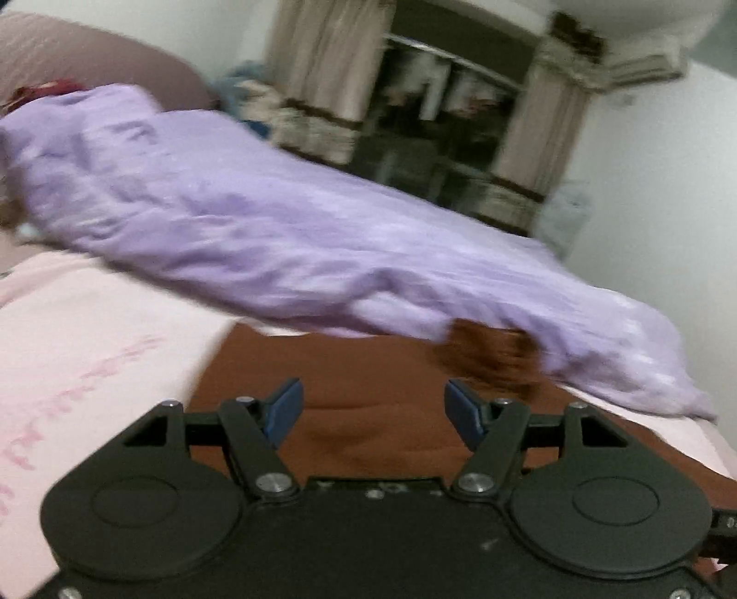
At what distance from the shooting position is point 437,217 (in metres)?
1.330

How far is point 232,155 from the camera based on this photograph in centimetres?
108.3

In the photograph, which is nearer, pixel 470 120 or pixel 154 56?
pixel 154 56

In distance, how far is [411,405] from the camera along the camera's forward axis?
1.066 feet

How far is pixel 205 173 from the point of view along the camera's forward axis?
0.604 metres

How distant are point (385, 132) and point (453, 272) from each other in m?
2.827

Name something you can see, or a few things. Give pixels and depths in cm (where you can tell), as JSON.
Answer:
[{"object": "crumpled lilac duvet", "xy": [277, 221]}, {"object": "brown garment", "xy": [369, 369], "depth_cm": 35.3}, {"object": "pink bed sheet", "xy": [92, 346], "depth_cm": 25.2}]

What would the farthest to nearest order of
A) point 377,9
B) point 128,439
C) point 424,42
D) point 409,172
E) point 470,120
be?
point 409,172
point 470,120
point 424,42
point 377,9
point 128,439

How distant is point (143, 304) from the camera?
0.342 meters

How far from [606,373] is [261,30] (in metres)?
2.973

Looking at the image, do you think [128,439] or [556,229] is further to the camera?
[556,229]

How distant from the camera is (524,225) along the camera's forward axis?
93.23 inches

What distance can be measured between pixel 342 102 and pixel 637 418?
2.305 meters

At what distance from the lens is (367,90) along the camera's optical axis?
2.042 m

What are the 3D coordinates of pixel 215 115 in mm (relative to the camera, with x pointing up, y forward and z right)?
(835, 1250, -738)

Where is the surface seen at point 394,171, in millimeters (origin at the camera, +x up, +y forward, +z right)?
(1269, 3200, 156)

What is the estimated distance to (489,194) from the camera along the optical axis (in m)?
2.287

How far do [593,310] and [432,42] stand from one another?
2.731 meters
